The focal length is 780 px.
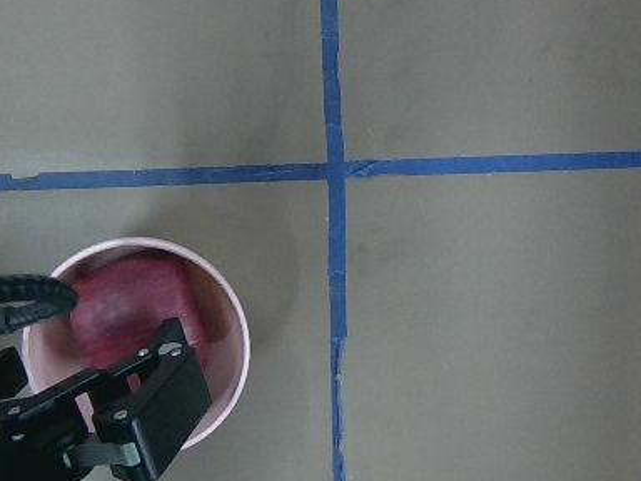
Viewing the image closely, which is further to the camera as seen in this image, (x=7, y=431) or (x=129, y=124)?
(x=129, y=124)

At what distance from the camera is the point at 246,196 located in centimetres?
45.3

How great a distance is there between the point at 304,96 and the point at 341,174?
5.0 cm

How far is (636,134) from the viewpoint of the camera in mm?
455

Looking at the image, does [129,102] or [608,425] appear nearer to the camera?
[129,102]

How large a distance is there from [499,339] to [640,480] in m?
0.13

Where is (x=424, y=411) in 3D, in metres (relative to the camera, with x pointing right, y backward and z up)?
(0.064, -0.478, -0.105)

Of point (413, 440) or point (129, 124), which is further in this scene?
point (413, 440)

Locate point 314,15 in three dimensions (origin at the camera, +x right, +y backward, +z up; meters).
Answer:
(-0.003, -0.437, 0.127)

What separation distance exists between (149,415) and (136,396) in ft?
0.04

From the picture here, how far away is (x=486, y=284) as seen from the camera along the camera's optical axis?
1.527 ft

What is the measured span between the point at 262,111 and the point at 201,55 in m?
0.05

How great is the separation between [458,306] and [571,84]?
0.14 metres

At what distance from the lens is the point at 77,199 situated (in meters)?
0.45

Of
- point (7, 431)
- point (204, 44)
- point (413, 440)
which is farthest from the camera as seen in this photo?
point (413, 440)

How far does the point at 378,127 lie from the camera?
449mm

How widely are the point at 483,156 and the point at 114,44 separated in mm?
221

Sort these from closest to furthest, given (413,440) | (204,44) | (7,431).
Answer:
(7,431) < (204,44) < (413,440)

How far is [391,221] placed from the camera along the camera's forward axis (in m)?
0.46

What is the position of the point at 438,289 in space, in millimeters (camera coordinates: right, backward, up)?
(70, -465, -29)

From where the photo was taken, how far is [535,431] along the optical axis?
1.583 feet

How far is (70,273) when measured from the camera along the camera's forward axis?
1.358 feet

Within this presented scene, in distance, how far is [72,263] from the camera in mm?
401
